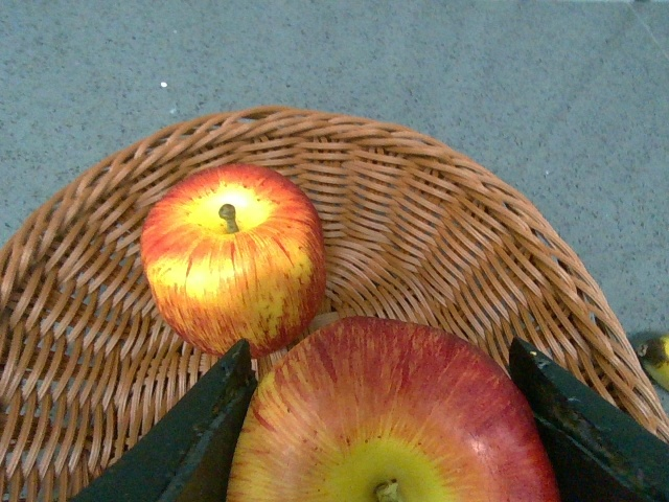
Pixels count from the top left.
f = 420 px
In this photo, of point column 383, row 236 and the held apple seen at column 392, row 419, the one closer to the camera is the held apple seen at column 392, row 419.
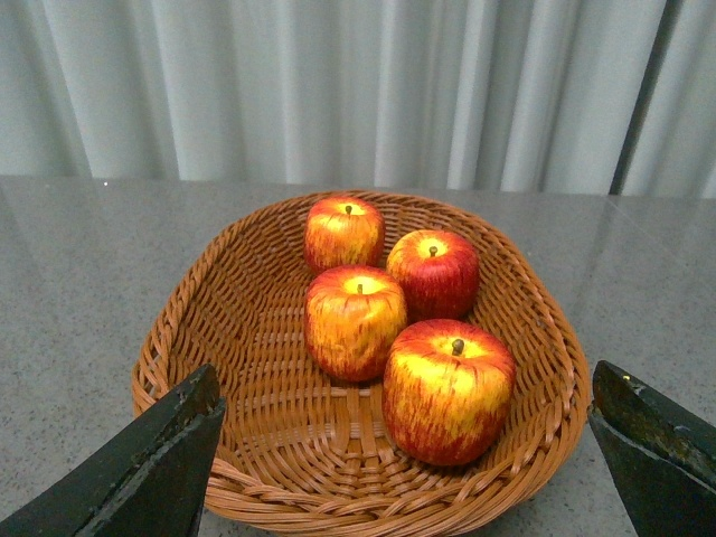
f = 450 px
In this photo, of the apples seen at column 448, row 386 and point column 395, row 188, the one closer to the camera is the apples seen at column 448, row 386.
